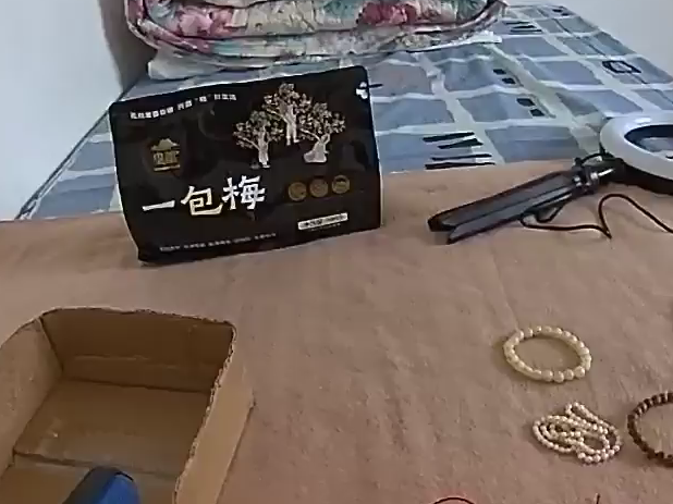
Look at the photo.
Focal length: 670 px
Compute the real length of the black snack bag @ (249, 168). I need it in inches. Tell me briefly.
About 9.4 inches.

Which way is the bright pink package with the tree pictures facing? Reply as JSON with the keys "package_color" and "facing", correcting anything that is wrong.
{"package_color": "black, not bright pink", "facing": "towards the camera"}

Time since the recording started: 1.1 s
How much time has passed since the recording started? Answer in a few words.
1.1 seconds

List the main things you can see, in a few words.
Black package, open box, beaded loops, ring light, folded tripod, bedding

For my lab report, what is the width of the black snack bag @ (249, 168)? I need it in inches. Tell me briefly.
Close to 6.1 inches.

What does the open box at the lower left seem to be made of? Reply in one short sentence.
It seems to be made of brown cardboard.

